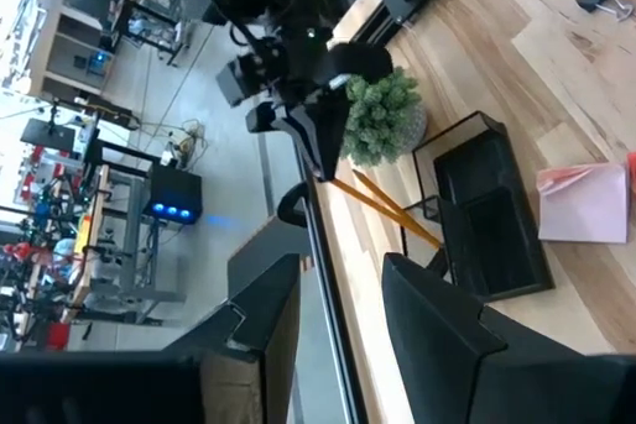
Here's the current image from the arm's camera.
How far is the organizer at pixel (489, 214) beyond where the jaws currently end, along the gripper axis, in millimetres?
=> 342mm
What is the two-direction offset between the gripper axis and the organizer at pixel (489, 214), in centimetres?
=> 19.6cm to the right; 11.5cm down
